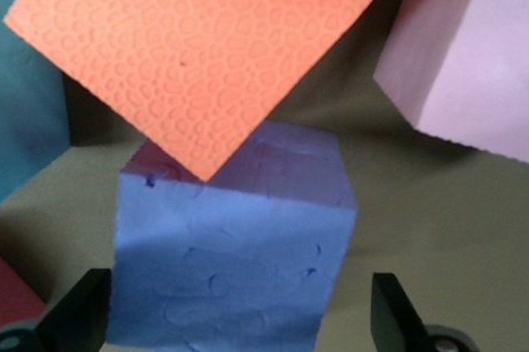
**Question:** Give the horizontal offset in the image from the fingertips to the pink block near 505,60.
1) right 60 millimetres 2) left 60 millimetres
**Answer:** 1)

**Question:** Up or down, going by the wrist camera, to point the end effector at the pink block near 505,60?
1) up 2) down
**Answer:** 1)

**Question:** What distance is the purple block near 225,271 from the camera at?
1) 119 millimetres 2) 37 millimetres 3) 54 millimetres 4) 81 millimetres
**Answer:** 1)

**Question:** How far must I translate sideways so my jaws align with the purple block near 225,271, in mm?
**Answer:** left 2 millimetres

**Question:** In the gripper's own frame, what's the up/down move from the current aim to the purple block near 225,271?
1) up 27 millimetres 2) down 27 millimetres
**Answer:** 1)

